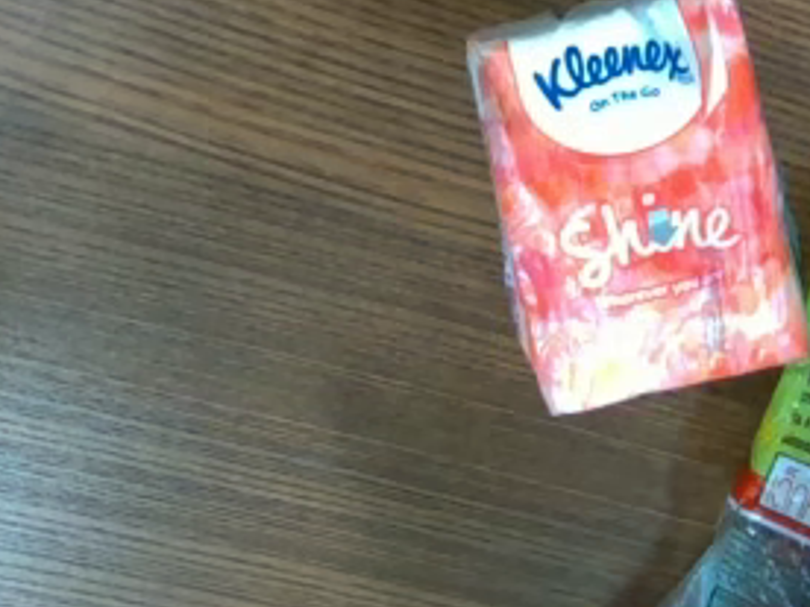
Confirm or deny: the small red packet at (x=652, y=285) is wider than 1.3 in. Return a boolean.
true

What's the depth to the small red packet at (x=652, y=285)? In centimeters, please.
18.0

